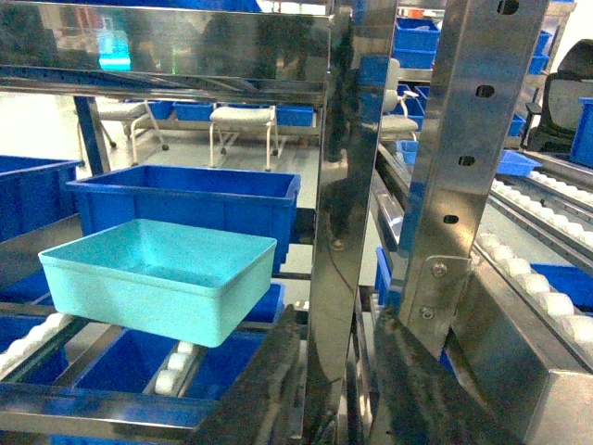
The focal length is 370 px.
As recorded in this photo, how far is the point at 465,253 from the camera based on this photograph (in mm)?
317

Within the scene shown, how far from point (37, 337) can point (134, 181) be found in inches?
22.91

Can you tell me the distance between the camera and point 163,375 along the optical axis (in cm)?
48.7

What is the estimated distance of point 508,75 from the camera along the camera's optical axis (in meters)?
0.25

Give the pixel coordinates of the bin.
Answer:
(158, 279)

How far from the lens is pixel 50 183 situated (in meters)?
1.01

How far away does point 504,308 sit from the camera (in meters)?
0.27

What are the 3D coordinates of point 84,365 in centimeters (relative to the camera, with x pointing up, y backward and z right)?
(-30.0, -81.9, -48.2)

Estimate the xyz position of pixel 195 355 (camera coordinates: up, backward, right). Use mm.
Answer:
(-184, -545, -157)

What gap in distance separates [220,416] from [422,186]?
0.27 m

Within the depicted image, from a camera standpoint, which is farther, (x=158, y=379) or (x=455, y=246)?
(x=158, y=379)

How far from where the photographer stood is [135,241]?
0.79 metres

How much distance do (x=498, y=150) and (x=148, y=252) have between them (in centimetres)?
71.9

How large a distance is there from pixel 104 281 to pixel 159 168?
0.63 meters

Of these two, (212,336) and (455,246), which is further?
(212,336)

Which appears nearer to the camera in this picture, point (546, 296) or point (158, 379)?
point (546, 296)

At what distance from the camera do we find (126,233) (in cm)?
75.7

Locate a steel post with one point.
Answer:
[347, 185]

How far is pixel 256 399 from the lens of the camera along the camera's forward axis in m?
0.07
